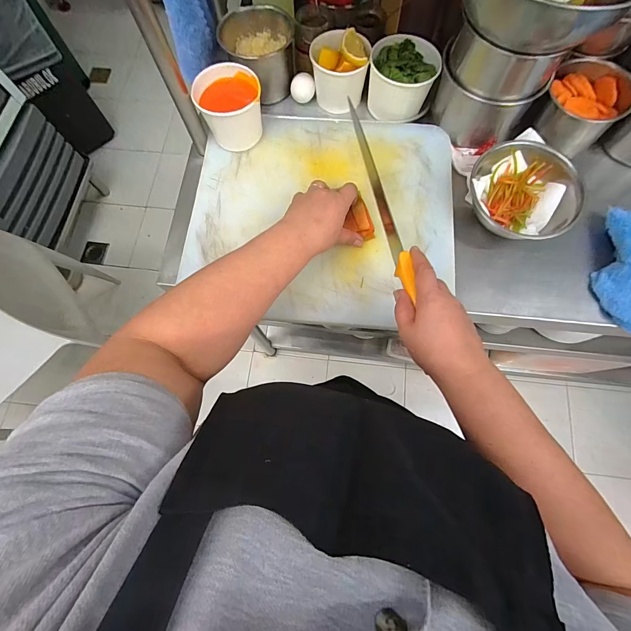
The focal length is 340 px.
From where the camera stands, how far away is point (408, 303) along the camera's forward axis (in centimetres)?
36.5

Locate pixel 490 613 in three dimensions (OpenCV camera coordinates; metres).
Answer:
(0.080, 0.136, 0.153)

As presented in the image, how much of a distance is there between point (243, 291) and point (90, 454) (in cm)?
20.0

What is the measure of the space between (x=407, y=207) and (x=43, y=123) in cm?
146.0

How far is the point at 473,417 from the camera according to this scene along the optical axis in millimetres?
301

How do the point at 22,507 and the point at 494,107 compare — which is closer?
the point at 22,507

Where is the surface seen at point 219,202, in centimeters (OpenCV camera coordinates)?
(-14.8, -17.3, 51.7)

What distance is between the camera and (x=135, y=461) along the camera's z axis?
17.5cm

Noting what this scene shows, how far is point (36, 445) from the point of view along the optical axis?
16.7 centimetres

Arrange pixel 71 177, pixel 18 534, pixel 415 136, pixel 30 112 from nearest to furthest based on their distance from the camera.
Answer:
pixel 18 534 → pixel 415 136 → pixel 30 112 → pixel 71 177

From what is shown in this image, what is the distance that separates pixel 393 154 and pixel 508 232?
0.684 ft

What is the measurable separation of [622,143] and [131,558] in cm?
78.3

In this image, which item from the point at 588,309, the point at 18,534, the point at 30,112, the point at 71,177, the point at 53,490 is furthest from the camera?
the point at 71,177

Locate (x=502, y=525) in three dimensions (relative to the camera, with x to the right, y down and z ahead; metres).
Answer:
(0.108, 0.121, 0.193)

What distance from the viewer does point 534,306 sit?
486 millimetres

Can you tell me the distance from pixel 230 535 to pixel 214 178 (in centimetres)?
51.2

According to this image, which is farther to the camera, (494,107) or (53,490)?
(494,107)

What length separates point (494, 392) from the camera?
1.004 ft

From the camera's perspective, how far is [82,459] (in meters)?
0.159

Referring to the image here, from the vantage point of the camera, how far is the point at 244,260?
1.149ft

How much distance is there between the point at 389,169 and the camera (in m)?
0.519

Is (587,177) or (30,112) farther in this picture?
(30,112)

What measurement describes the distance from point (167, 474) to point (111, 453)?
3.0cm
